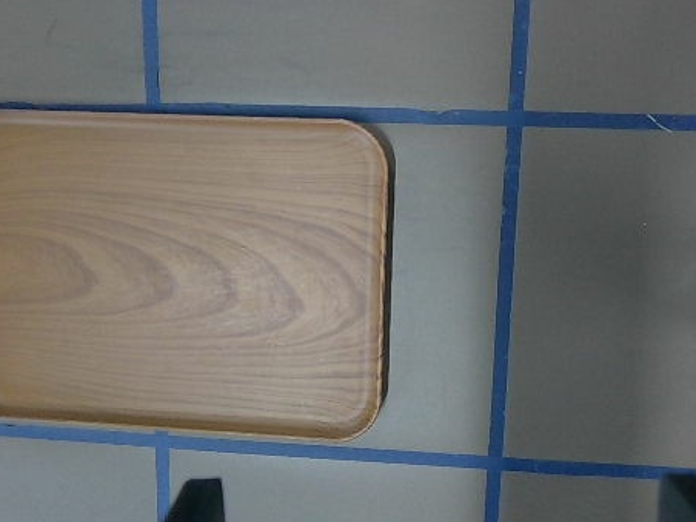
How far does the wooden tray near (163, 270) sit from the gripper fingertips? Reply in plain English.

Distance from the fingertips to the wooden tray near (163, 270): 37.7 centimetres.

